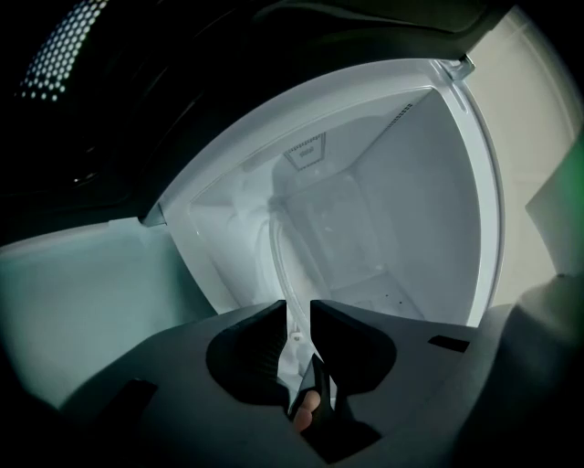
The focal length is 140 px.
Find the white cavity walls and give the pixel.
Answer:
(383,211)

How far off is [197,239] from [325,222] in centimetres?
27.8

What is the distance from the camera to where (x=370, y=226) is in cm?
30.1

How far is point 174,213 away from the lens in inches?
3.03

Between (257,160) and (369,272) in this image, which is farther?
(369,272)

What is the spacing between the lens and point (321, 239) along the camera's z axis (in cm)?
33.4

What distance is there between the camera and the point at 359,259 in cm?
32.6

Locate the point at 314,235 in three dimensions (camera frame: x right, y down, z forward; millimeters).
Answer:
(46, 7, 334)

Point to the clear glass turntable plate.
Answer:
[278, 266]

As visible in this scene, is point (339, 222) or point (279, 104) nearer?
point (279, 104)

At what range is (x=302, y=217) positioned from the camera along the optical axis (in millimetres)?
327

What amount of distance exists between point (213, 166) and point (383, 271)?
0.388 metres

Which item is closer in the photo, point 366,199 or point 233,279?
point 233,279

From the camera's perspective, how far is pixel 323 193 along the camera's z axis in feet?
1.002

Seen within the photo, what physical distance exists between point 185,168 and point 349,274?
0.376m

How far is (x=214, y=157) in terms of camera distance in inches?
2.40

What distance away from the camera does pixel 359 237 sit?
12.31 inches

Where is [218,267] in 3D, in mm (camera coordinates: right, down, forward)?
(-54, 25, 88)

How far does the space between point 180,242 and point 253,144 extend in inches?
3.31
